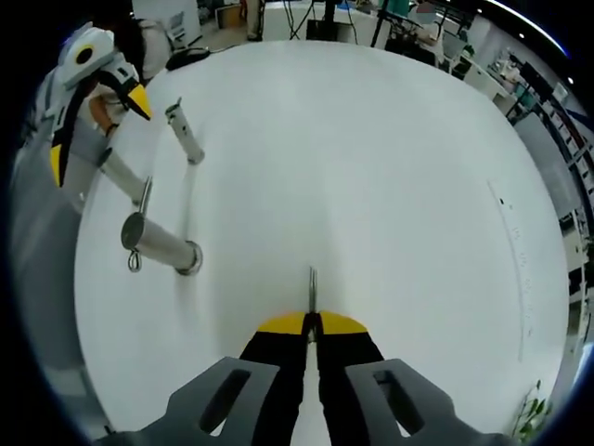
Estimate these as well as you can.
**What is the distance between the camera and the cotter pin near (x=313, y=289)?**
12.9 cm.

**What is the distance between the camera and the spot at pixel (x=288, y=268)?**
13.4 cm.

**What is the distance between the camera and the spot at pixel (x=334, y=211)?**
15.3 cm.

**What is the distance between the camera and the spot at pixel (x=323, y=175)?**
16.4 cm.

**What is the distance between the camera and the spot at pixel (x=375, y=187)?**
16.4 cm.

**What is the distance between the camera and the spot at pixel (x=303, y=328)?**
8.7 cm.

